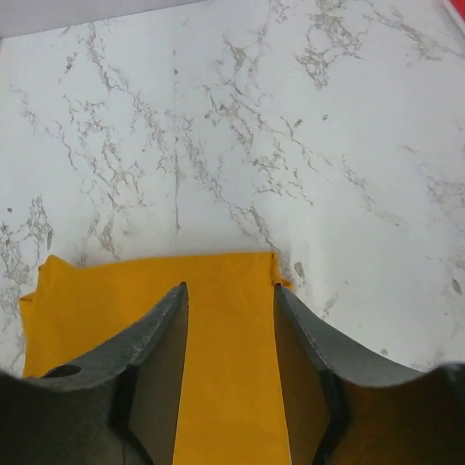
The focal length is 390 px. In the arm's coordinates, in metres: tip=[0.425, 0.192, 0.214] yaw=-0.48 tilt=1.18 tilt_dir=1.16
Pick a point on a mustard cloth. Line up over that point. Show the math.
Mustard cloth: at (231, 427)
Where the gripper would land: (269, 331)
Gap right in the image ~ -0.031 m
Gap up in the image ~ -0.070 m
Image right, in the arm's axes = (cos(yaw), sin(yaw)) = (cos(-0.48), sin(-0.48)) = (0.887, -0.462)
Image up, in the arm's axes = (-sin(yaw), cos(yaw)) = (0.462, 0.887)
Move = gap right * image right + gap up * image up = -0.031 * (0.887, -0.462) + (-0.070) * (0.462, 0.887) = (-0.060, -0.048) m
New position = tip + move = (0.425, 0.192) + (-0.060, -0.048) = (0.365, 0.144) m
Length of the move = sqrt((-0.060)**2 + (-0.048)**2) = 0.077 m
Lined up to begin with (within 0.02 m)? 0.077 >= 0.02, so no
